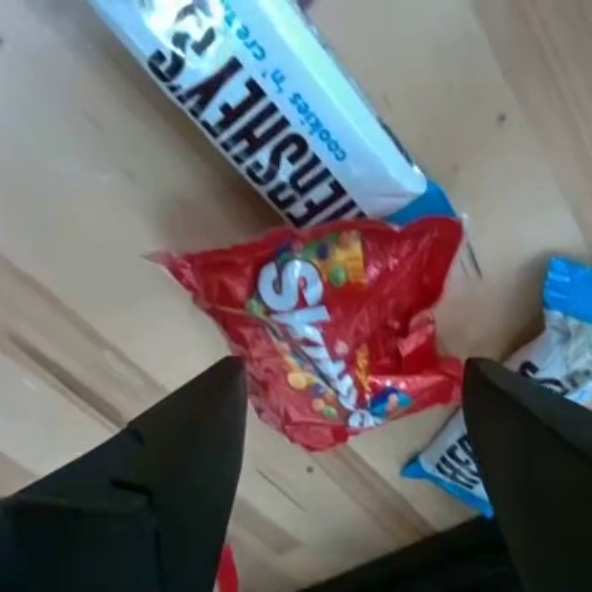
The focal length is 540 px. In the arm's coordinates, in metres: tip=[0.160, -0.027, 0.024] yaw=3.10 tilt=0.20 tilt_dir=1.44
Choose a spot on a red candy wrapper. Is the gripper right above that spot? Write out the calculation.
Red candy wrapper: at (318, 296)
Where the gripper would land: (366, 344)
Error right in the image ≈ -0.011 m
Error up in the image ≈ 0.013 m
Image right, in the arm's axes = (cos(yaw), sin(yaw)) = (cos(3.10), sin(3.10)) = (-0.999, 0.042)
Image up, in the arm's axes = (-sin(yaw), cos(yaw)) = (-0.042, -0.999)
Move = error right × image right + error up × image up = -0.011 × (-0.999, 0.042) + 0.013 × (-0.042, -0.999) = (0.010, -0.013) m
Goal = tip + move = (0.160, -0.027) + (0.010, -0.013) = (0.170, -0.040) m
Distance to move = √(0.010² + (-0.013)²) = 0.016 m
Lined up (within 0.02 m)? 0.016 < 0.02, so yes
